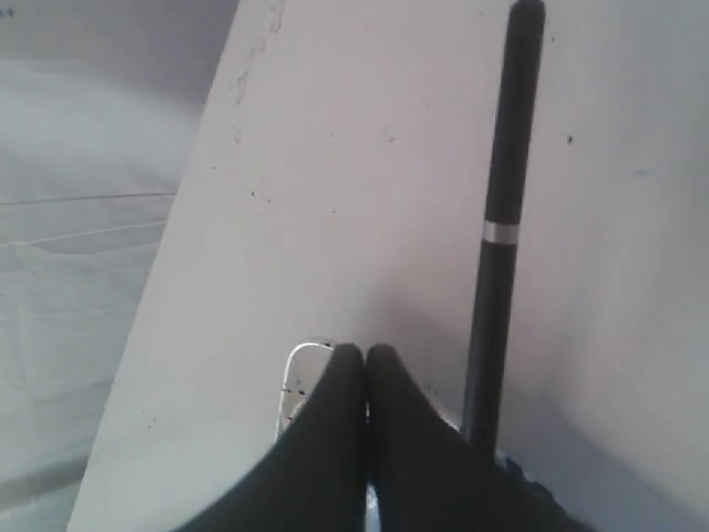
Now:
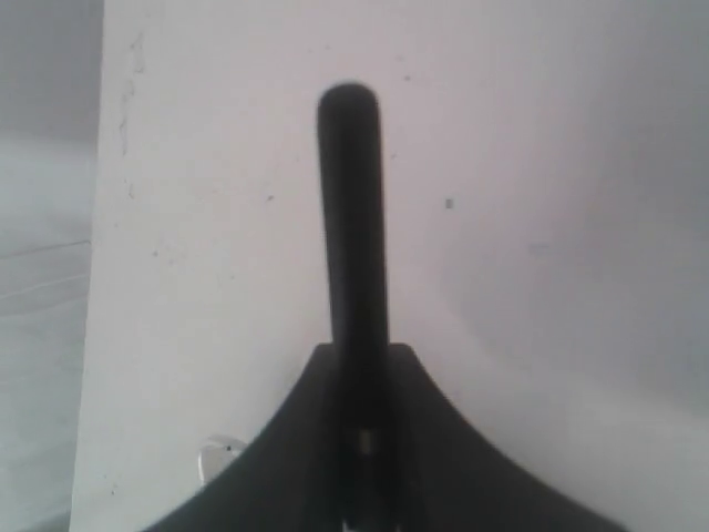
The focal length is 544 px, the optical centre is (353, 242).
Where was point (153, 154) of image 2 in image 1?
[271, 103]
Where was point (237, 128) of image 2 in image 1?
[369, 79]
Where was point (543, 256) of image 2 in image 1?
[649, 181]
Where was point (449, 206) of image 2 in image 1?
[570, 142]
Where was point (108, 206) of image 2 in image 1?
[207, 151]
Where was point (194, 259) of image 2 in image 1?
[296, 197]
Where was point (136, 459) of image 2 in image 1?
[189, 390]
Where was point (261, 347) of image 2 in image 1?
[355, 273]
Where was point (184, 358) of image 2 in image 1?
[266, 289]
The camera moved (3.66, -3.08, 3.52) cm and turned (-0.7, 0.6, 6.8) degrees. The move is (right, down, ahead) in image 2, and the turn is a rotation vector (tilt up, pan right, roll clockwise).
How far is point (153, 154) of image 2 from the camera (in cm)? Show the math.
Same point in image 1: (271, 103)
Lens distortion: small
Without the rotation = (271, 103) rotated by (0.7, -0.6, -6.8) degrees = (249, 107)
Parallax in x = 249 - 153 = 96 px
Pixels from centre = 249 - 353 = -104 px
Depth = (focal length * move right - pixels from centre * move ahead) / parallax = (544 * 3.66 - (-104) * 3.52) / 96 = (1991.04 - (-366.08)) / 96 = 2357.12 / 96 = 24.6 cm
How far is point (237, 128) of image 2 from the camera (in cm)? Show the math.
Same point in image 1: (369, 79)
Lens distortion: small
Without the rotation = (369, 79) rotated by (0.7, -0.6, -6.8) degrees = (343, 71)
Parallax in x = 343 - 237 = 106 px
Pixels from centre = 343 - 353 = -10 px
Depth = (focal length * move right - pixels from centre * move ahead) / parallax = (544 * 3.66 - (-10) * 3.52) / 106 = (1991.04 - (-35.2)) / 106 = 2026.24 / 106 = 19.1 cm
